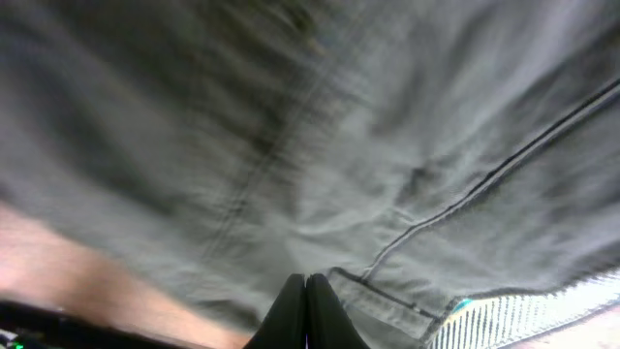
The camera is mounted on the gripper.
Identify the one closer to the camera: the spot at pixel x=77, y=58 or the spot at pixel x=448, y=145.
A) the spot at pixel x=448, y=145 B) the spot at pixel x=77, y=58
A)
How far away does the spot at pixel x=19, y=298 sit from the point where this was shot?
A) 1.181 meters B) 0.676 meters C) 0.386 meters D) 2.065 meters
C)
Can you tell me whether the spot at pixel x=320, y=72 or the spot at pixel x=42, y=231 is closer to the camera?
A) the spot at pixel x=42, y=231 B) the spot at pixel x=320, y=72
B)
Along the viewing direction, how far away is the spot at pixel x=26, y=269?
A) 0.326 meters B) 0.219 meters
A)
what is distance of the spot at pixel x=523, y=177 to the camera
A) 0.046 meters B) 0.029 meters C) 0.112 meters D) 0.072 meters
C)
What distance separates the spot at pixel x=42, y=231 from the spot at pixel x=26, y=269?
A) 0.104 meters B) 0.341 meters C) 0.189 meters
A)
